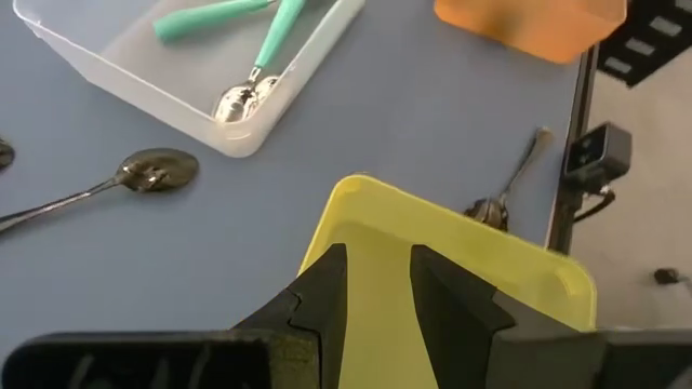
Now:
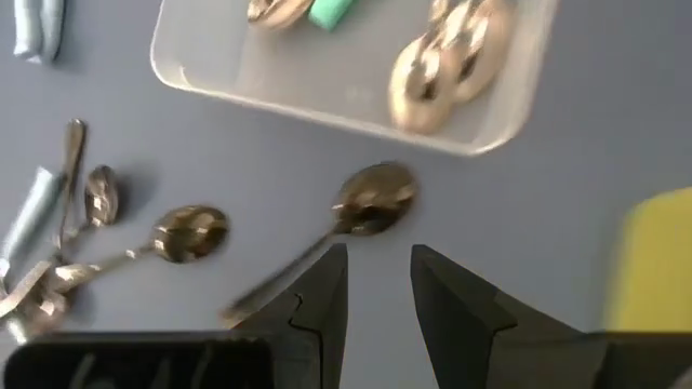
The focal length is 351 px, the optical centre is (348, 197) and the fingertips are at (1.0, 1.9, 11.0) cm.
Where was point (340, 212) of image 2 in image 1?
[127, 169]
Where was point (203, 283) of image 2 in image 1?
out of view
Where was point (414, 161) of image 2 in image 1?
[202, 154]
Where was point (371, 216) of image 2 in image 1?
[152, 178]
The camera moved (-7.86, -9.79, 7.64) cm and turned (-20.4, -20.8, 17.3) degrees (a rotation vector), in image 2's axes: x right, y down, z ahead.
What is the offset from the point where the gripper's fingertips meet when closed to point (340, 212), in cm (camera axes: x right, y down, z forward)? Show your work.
Match in image 1: (127, 169)
Lens distortion: small
Without the rotation = (127, 169) rotated by (20.4, 20.8, -17.3) degrees = (253, 95)
Parallax in y = 95 - 212 = -117 px
Pixels from centre = 95 - 197 = -102 px
Depth = (focal length × move down - pixels from centre × move ahead) / parallax = (351 × (-9.79) - (-102) × 7.64) / (-117) = (-3436.29 - (-779.28)) / (-117) = -2657.01 / (-117) = 22.7 cm
Right of the camera = (x - centre x) × depth / focal length = (340 - 348) × 22.7 / 351 = -0.5 cm
Down from the camera = (y - centre y) × depth / focal length = (212 - 197) × 22.7 / 351 = 1.0 cm
From the fingertips = (right, down, depth) - fingertips = (-0.5, 1.0, 22.7) - (1.0, 1.9, 11.0) = (-1.5, -0.9, 11.7) cm
Between the fingers? no
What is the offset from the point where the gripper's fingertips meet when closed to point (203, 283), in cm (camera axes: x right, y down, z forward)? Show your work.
Match in image 1: out of view, so can't triangulate
Depth ≈ 25.7 cm
Right of the camera = (x - centre x) × depth / focal length = (203 - 348) × 25.7 / 351 = -10.6 cm
Down from the camera = (y - centre y) × depth / focal length = (283 - 197) × 25.7 / 351 = 6.3 cm
From the fingertips = (right, down, depth) - fingertips = (-10.6, 6.3, 25.7) - (1.0, 1.9, 11.0) = (-11.6, 4.4, 14.7) cm
Between the fingers? no
